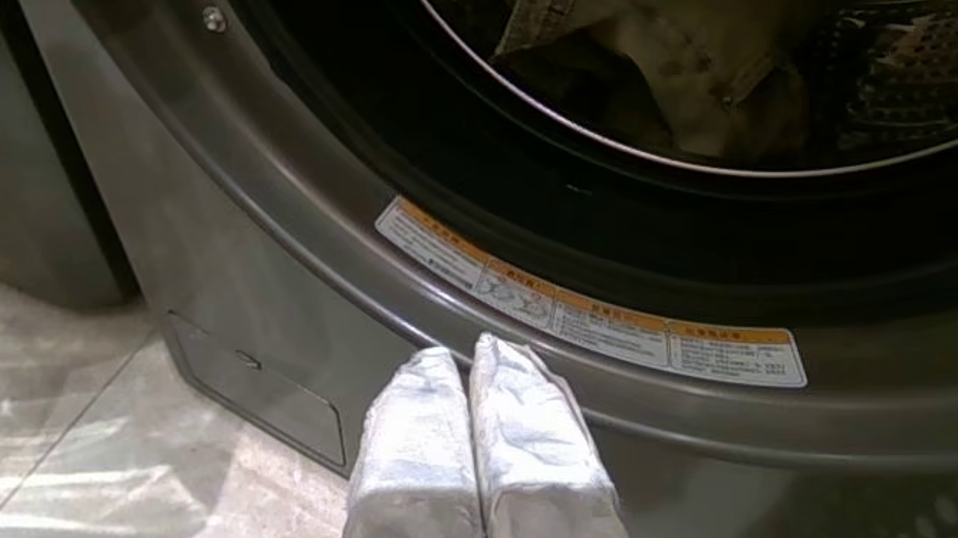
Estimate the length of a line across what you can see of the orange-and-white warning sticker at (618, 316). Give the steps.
Actual size: about 23.5 cm
Edge pixels: (382, 234), (805, 381)
Apparent size = sqrt((805 - 382)^2 + (381 - 234)^2) = 448 px
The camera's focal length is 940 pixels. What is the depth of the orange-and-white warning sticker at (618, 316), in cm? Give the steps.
Distance = focal length * actual size / apparent size = 940 * 23.5 / 448 = 49.3 cm
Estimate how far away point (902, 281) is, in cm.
38.2
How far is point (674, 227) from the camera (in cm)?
47.6
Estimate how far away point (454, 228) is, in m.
0.50
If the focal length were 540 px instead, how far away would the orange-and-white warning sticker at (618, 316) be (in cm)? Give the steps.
Distance = focal length * actual size / apparent size = 540 * 23.5 / 448 = 28.3 cm
